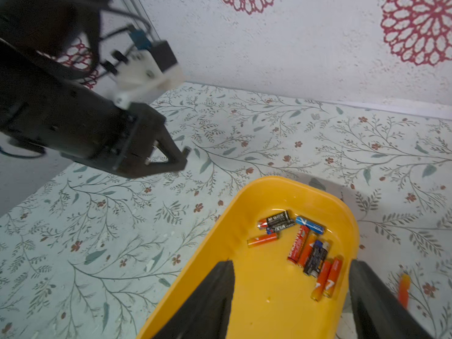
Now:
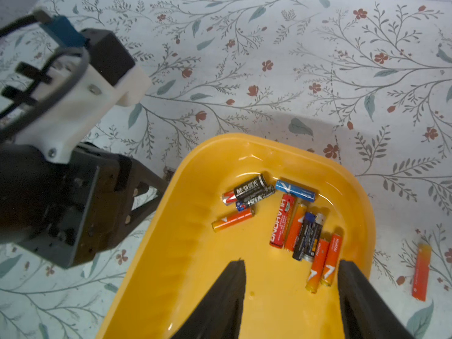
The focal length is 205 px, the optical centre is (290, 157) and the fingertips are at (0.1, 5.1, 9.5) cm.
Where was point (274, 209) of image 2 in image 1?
[293, 235]
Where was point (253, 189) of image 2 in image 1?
[280, 219]
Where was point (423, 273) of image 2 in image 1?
[405, 299]
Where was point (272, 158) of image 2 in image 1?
[295, 199]
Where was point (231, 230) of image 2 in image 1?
[261, 247]
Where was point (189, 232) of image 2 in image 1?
[231, 243]
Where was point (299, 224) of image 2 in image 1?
[310, 248]
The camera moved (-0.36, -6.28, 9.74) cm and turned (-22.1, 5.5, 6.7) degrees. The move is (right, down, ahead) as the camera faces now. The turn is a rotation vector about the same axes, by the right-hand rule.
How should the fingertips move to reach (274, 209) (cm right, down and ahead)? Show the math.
Same point in image 1: (293, 235)
Lens distortion: small
With the camera's turn undone = (293, 235) rotated by (22.1, -5.5, -6.7) degrees = (278, 153)
Parallax in y = 153 - 209 = -56 px
Pixels from centre = 153 - 157 = -4 px
Depth = (focal length * move down - pixels from centre * move ahead) / parallax = (205 * (-6.28) - (-4) * 9.74) / (-56) = (-1287.4 - (-38.96)) / (-56) = -1248.44 / (-56) = 22.3 cm
Right of the camera: about -1.8 cm
Down from the camera: about 5.3 cm
Offset = (right, down, depth) - fingertips = (-1.8, 5.3, 22.3) - (0.1, 5.1, 9.5) = (-1.9, 0.2, 12.8) cm
Between the fingers? no
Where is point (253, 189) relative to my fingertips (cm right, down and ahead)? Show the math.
Same point in image 1: (280, 219)
Lens distortion: small
With the camera's turn undone = (280, 219) rotated by (22.1, -5.5, -6.7) degrees = (263, 140)
Parallax in y = 140 - 189 = -49 px
Pixels from centre = 140 - 157 = -17 px
Depth = (focal length * move down - pixels from centre * move ahead) / parallax = (205 * (-6.28) - (-17) * 9.74) / (-49) = (-1287.4 - (-165.58)) / (-49) = -1121.82 / (-49) = 22.9 cm
Right of the camera: about -4.2 cm
Down from the camera: about 3.3 cm
Offset = (right, down, depth) - fingertips = (-4.2, 3.3, 22.9) - (0.1, 5.1, 9.5) = (-4.3, -1.8, 13.4) cm
Between the fingers? no
